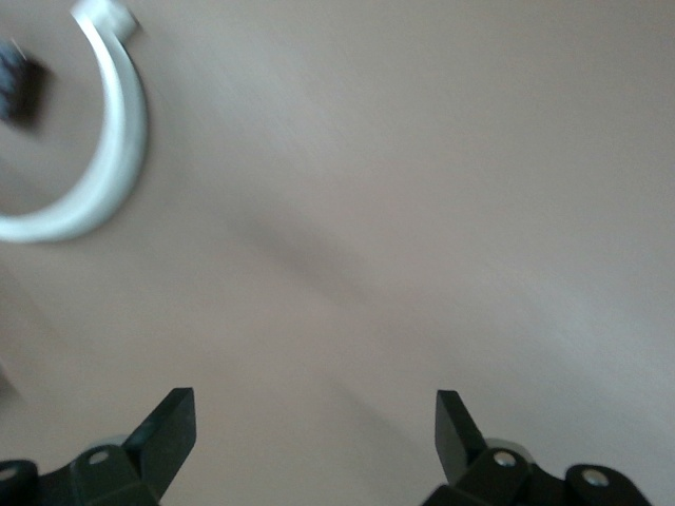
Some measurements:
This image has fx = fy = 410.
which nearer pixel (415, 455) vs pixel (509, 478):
Pixel (509, 478)
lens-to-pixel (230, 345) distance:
28 centimetres
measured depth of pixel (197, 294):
28 centimetres
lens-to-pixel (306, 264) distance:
27 centimetres
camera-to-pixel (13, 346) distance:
30 centimetres
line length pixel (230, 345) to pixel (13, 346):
17 centimetres
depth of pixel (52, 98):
28 centimetres
